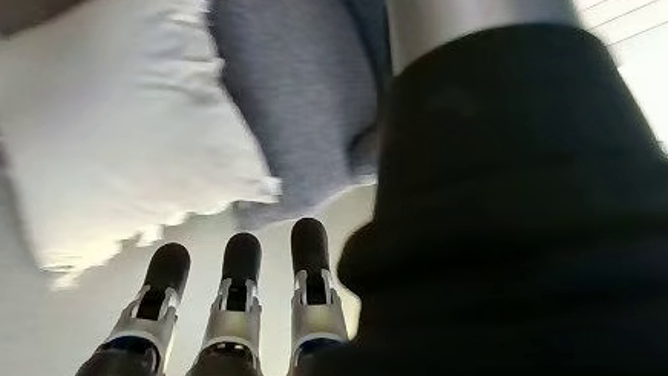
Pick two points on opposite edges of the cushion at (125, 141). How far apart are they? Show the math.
Actual size ≈ 34.3 cm
Edges: (74, 8), (159, 230)
Size in pixels = √((159 - 74)² + (230 - 8)²) = 238 px
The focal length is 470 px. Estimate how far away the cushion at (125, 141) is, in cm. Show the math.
Depth = focal length × actual size / size in pixels = 470 × 34.3 / 238 = 67.7 cm
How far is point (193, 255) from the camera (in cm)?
93.7
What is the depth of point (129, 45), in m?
0.61
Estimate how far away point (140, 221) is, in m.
0.70
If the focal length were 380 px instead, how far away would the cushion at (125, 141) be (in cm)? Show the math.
Depth = focal length × actual size / size in pixels = 380 × 34.3 / 238 = 54.8 cm
